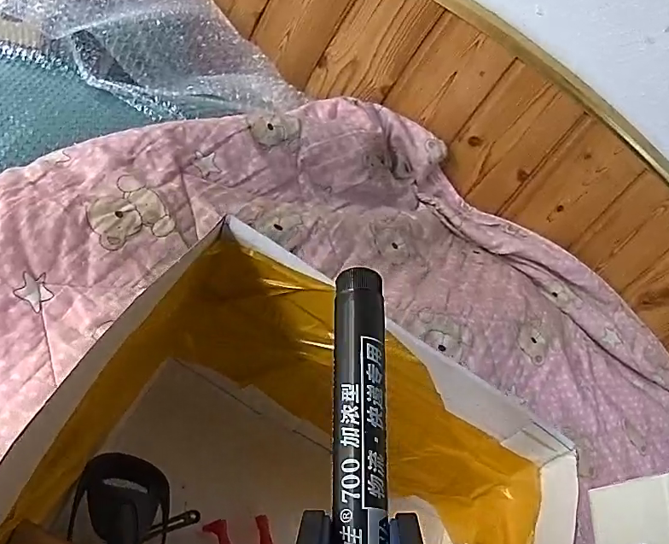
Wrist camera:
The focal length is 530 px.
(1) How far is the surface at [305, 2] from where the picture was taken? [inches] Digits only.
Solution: 22.0
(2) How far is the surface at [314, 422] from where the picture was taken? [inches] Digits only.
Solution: 12.1
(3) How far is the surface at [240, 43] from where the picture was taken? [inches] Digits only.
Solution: 21.4
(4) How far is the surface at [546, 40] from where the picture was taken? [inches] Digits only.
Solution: 19.3
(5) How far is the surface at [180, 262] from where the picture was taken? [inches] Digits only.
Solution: 8.6
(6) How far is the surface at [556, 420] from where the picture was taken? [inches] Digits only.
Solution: 18.3
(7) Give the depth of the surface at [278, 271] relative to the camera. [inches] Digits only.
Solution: 9.9
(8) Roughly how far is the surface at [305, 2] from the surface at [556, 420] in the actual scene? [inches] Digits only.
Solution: 20.9
